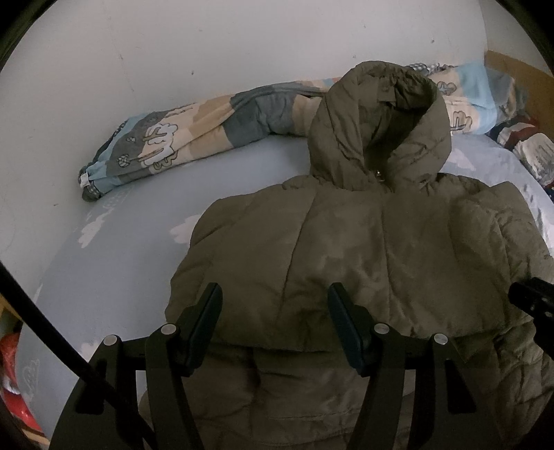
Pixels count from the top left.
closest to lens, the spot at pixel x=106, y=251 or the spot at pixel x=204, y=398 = The spot at pixel x=204, y=398
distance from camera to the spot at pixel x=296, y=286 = 14.0 cm
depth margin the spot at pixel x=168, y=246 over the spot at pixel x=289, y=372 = 20.6 cm
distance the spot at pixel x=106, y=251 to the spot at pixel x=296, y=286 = 42.9 cm
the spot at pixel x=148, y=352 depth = 5.7 cm
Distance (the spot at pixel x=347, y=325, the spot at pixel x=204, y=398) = 12.7 cm
